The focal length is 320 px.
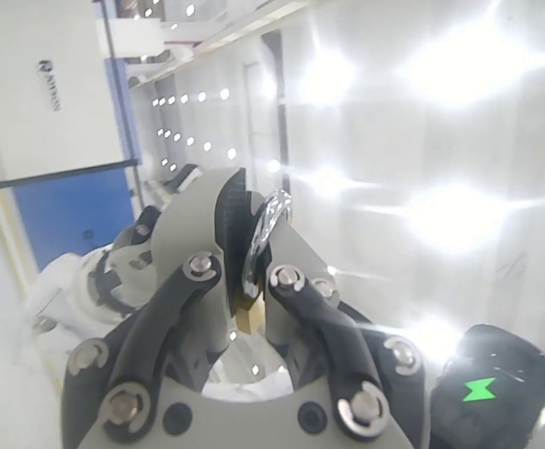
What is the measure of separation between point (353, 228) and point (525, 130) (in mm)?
2543

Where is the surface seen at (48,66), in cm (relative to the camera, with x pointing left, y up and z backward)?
(178.6, 125.7, -232.2)

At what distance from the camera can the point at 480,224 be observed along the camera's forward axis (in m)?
3.437

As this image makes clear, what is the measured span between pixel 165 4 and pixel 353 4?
195.09 inches

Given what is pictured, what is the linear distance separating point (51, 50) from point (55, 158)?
2.877 ft

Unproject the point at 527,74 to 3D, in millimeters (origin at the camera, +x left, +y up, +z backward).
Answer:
(-2209, 1281, -2674)

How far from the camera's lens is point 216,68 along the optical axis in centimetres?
668.9

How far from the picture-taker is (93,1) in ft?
7.515

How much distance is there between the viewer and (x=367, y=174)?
4440 millimetres

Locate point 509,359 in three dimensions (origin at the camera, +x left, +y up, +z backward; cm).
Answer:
(-39.9, -22.9, -56.0)

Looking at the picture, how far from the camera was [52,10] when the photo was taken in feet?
7.198

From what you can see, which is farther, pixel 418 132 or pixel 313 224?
pixel 313 224

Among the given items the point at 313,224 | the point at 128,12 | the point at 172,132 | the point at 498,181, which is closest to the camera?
the point at 498,181

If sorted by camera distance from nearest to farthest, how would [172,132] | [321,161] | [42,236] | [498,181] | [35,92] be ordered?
[35,92] → [42,236] → [498,181] → [321,161] → [172,132]

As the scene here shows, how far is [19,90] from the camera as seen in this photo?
7.541 ft

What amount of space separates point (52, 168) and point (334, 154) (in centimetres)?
365.0

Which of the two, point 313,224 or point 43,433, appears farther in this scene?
point 313,224

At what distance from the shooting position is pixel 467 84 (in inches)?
122.01

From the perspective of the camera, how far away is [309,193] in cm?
557.0

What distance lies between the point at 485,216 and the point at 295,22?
12.256 ft

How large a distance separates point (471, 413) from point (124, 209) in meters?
2.953

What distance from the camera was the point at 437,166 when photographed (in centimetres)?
360.0

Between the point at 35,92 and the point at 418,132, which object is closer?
the point at 35,92
